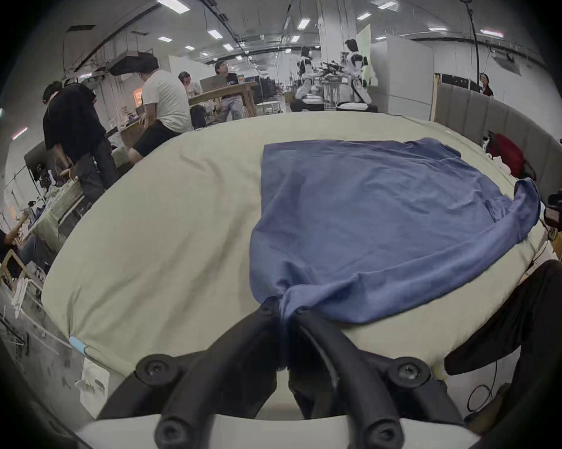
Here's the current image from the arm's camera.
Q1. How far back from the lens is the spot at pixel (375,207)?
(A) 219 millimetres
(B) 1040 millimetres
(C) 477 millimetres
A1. A

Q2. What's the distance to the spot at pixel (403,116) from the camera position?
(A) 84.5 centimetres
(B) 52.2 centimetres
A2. A

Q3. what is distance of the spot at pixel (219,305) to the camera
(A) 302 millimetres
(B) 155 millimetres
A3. B

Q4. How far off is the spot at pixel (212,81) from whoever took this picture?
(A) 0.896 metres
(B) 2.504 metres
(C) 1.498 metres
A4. C

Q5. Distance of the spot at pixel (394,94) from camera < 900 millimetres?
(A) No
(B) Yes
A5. A

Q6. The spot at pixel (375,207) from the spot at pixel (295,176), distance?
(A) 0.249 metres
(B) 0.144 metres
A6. B

